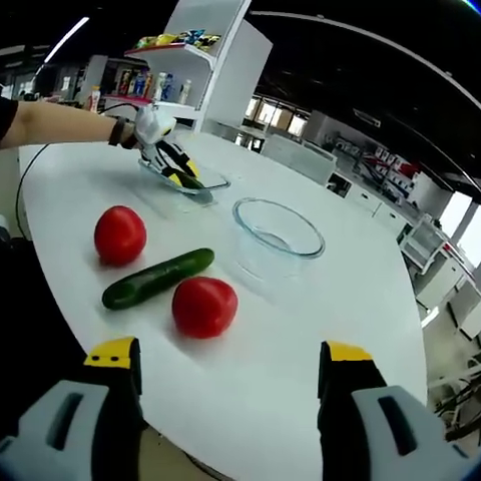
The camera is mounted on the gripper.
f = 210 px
To centre the cucumber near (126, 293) in view, should the wrist camera pan right or left?
a: right
b: left
=> b: left
Placing cropped thumbnails of the red tomato near (204, 301) and the cucumber side by side in their original left-to-right order, which would be at the left end, the red tomato near (204, 301) or the cucumber?
a: the red tomato
b: the cucumber
=> b: the cucumber
